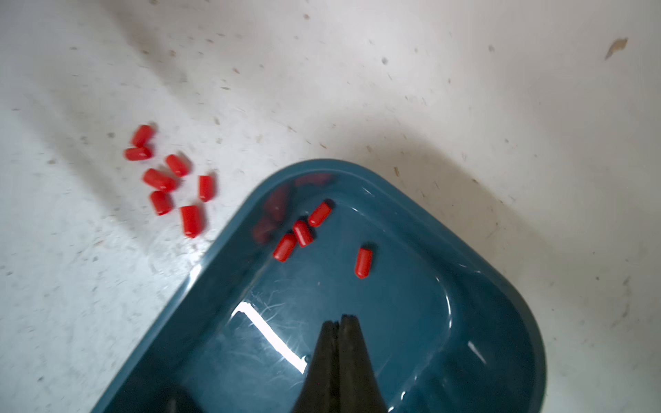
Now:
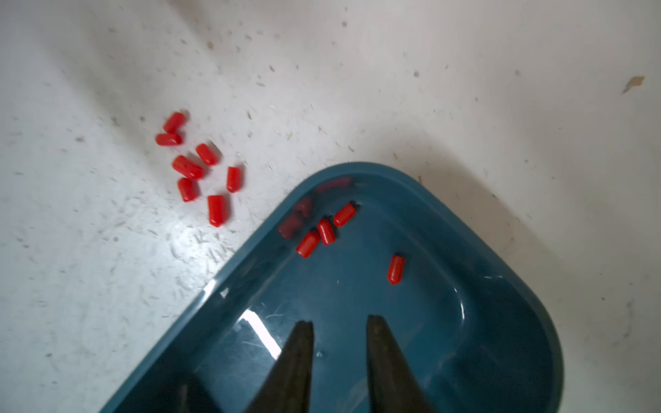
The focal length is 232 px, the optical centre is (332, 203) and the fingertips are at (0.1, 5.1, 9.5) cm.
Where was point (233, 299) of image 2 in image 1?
[213, 310]
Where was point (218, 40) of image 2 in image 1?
[180, 47]
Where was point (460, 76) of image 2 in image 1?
[431, 58]
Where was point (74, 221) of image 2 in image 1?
[53, 244]
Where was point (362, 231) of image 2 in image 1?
[339, 230]
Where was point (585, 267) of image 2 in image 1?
[576, 247]
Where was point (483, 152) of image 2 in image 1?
[460, 135]
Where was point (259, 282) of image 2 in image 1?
[237, 291]
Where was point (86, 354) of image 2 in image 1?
[76, 375]
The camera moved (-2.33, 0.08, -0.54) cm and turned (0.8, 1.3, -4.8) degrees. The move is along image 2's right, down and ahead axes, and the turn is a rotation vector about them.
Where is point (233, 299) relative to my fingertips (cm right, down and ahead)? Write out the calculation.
Same point in image 1: (213, 310)
Lens distortion: small
With the camera's turn undone = (213, 310) rotated by (-0.8, -1.3, 4.8) degrees = (197, 305)
Shift in x = 197 - 233 = -36 px
Pixels from centre = 197 - 332 = -135 px
Depth = (focal length * move right - pixels from centre * move ahead) / shift = (232 * (-2.33) - (-135) * (-0.54)) / (-36) = (-540.56 - 72.9) / (-36) = -613.46 / (-36) = 17.0 cm
Right of the camera: about -7.3 cm
Down from the camera: about 6.6 cm
Offset = (right, down, depth) - fingertips = (-7.3, 6.6, 17.0) - (0.1, 5.1, 9.5) = (-7.4, 1.5, 7.5) cm
Is that point where the fingertips would close? no
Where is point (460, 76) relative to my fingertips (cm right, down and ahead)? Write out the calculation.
Same point in image 1: (431, 58)
Lens distortion: small
With the camera's turn undone = (431, 58) rotated by (-0.8, -1.3, 4.8) degrees = (435, 72)
Shift in x = 435 - 460 = -25 px
Pixels from centre = 435 - 332 = 103 px
Depth = (focal length * move right - pixels from centre * move ahead) / shift = (232 * (-2.33) - 103 * (-0.54)) / (-25) = (-540.56 - (-55.62)) / (-25) = -484.94 / (-25) = 19.4 cm
Right of the camera: about 10.7 cm
Down from the camera: about -9.9 cm
Offset = (right, down, depth) - fingertips = (10.7, -9.9, 19.4) - (0.1, 5.1, 9.5) = (10.6, -15.0, 9.9) cm
Is that point where the fingertips would close? no
